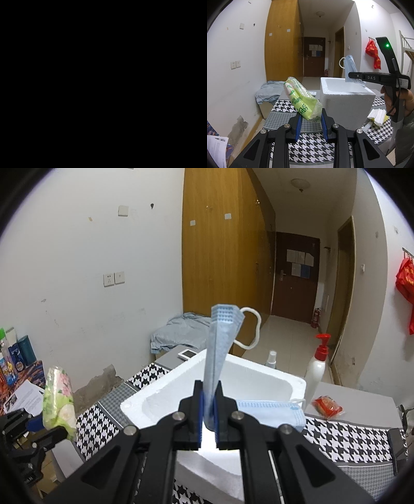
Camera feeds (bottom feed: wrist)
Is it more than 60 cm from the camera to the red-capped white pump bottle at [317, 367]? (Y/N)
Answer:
N.
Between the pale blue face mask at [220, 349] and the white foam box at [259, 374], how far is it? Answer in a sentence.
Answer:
Between the white foam box at [259, 374] and the pale blue face mask at [220, 349], the distance is 13 cm.
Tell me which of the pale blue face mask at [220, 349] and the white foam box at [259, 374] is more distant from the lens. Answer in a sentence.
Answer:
Of the pale blue face mask at [220, 349] and the white foam box at [259, 374], the more remote from the camera is the white foam box.
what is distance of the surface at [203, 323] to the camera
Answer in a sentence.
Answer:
The camera sees the surface at [203, 323] at a depth of 136 cm.
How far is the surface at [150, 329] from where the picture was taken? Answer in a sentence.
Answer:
The surface at [150, 329] is at a depth of 125 cm.
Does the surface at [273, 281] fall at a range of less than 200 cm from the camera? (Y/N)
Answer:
N.
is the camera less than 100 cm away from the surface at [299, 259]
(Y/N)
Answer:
N.
